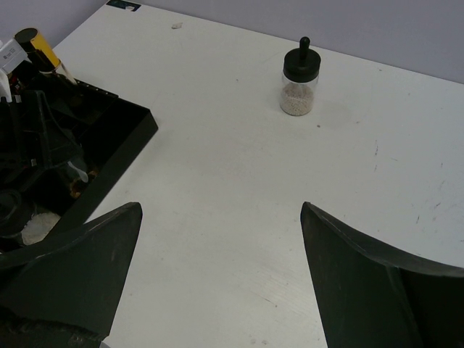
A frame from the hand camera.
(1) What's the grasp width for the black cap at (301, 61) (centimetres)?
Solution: about 6.0 cm
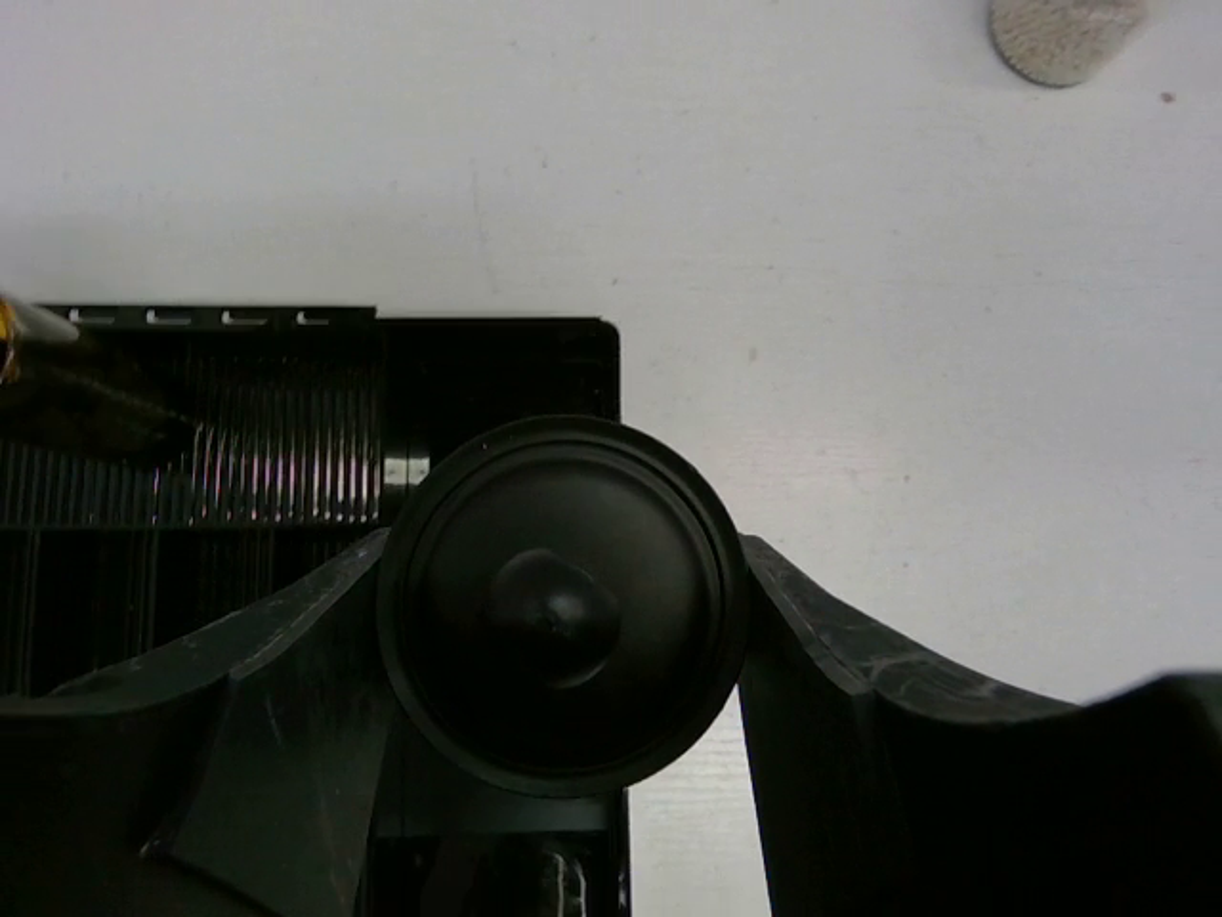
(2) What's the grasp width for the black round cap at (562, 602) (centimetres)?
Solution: about 5.8 cm
